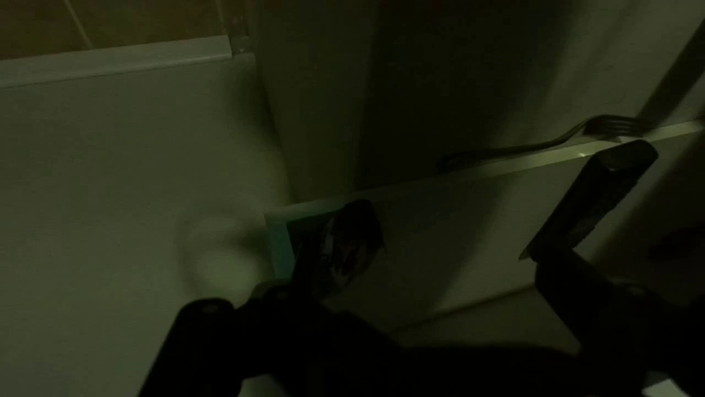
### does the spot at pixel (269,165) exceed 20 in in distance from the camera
Yes.

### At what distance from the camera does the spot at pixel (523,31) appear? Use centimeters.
23.0 cm from the camera.

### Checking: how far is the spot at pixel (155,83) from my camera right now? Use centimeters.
That's 86.8 cm.

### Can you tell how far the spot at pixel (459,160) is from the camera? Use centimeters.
Around 31.8 cm.

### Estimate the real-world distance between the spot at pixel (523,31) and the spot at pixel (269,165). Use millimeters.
598 mm

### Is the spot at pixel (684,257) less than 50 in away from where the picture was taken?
Yes.

